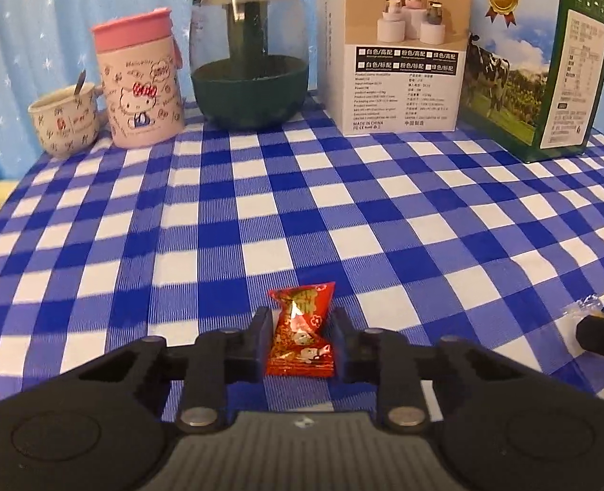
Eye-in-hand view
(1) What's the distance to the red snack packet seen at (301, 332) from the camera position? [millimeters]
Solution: 145 mm
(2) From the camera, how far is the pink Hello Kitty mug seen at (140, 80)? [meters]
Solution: 0.293 m
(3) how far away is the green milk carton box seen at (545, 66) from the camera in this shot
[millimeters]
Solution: 234 mm
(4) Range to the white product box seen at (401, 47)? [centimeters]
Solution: 28.2 cm
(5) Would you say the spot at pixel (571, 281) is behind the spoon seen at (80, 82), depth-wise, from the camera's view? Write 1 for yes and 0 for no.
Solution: 0
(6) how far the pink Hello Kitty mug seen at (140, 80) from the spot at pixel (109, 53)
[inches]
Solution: 1.8 in
